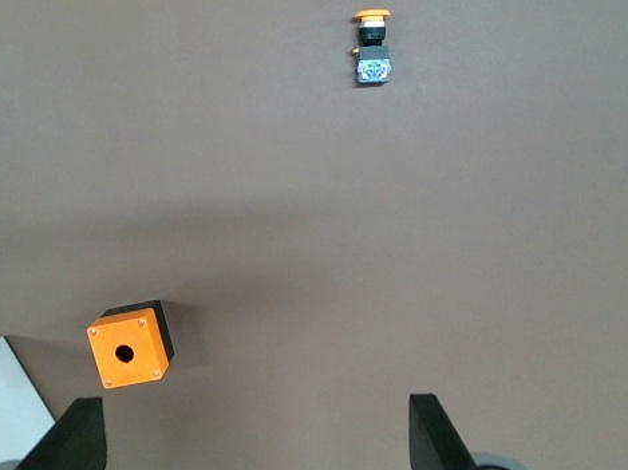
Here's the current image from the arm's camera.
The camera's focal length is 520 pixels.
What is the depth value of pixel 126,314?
0.614 meters
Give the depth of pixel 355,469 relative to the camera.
0.703 meters
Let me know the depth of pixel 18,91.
0.588 meters
